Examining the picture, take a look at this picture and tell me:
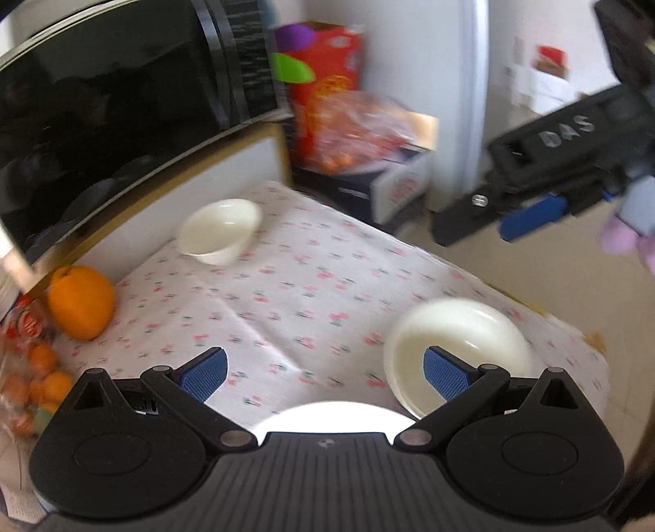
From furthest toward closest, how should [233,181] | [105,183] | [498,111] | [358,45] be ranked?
[498,111] → [358,45] → [233,181] → [105,183]

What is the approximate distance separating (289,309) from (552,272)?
823mm

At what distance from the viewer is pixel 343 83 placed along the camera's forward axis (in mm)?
654

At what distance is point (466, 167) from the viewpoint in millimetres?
710

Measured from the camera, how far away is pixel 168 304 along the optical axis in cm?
34.9

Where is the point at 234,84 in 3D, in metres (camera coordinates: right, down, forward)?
(-0.132, -0.283, 0.367)

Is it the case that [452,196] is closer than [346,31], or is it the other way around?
[346,31]

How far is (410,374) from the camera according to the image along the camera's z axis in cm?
25.3

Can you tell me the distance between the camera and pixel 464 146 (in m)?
0.674

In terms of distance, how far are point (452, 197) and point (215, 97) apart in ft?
2.259

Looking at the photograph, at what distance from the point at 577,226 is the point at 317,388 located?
3.838 ft

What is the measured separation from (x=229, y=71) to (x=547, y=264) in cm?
94.5

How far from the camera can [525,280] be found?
2.365 ft

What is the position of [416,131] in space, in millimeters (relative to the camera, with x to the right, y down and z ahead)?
(251, -401, 742)

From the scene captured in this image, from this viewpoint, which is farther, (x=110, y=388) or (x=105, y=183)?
(x=105, y=183)

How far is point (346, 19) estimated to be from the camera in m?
0.610

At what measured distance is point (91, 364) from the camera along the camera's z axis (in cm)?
28.5
